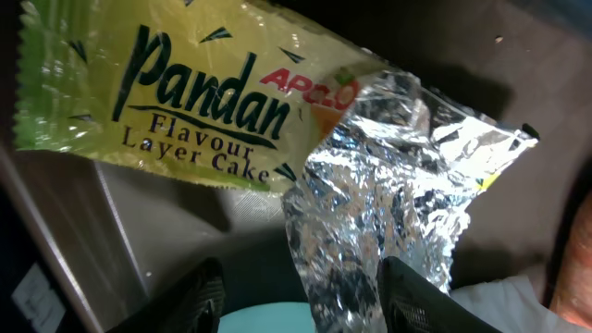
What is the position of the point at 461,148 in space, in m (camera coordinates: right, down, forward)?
(0.047, -0.005, 0.087)

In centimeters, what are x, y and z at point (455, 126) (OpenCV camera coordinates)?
(4.4, -1.1, 8.3)

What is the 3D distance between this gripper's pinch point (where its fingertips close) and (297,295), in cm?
3.8

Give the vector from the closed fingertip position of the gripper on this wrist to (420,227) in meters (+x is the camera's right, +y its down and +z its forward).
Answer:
(0.040, -0.014, 0.002)

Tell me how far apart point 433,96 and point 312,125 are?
3.4 centimetres

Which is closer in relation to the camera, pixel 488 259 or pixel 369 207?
pixel 369 207

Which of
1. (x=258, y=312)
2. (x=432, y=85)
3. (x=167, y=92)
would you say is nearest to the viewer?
(x=167, y=92)

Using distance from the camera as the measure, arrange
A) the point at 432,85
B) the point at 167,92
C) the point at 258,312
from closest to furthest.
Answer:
1. the point at 167,92
2. the point at 432,85
3. the point at 258,312

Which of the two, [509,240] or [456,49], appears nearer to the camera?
[456,49]

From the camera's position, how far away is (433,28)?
0.271 ft

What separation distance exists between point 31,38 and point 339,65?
6.6cm

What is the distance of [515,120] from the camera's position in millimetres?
98

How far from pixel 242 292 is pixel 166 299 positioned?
0.062 metres

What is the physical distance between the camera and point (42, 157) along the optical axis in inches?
3.23

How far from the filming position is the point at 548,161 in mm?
106

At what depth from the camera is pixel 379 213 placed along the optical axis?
92 mm

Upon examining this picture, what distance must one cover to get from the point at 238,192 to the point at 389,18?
70 mm

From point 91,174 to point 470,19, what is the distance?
121 millimetres

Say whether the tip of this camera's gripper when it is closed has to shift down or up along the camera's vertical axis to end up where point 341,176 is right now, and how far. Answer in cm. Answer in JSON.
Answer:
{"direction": "up", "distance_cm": 3.1}

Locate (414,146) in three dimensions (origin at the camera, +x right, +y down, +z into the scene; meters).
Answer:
(0.033, -0.006, 0.084)

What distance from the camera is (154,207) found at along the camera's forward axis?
0.334 feet

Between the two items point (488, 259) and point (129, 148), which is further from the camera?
point (488, 259)

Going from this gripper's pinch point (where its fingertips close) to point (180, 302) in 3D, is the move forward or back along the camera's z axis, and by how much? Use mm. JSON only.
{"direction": "back", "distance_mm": 30}

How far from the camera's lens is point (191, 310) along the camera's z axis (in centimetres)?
7.0

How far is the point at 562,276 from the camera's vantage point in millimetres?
125

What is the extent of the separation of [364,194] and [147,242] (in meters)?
0.079

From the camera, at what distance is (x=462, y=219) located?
0.101 meters
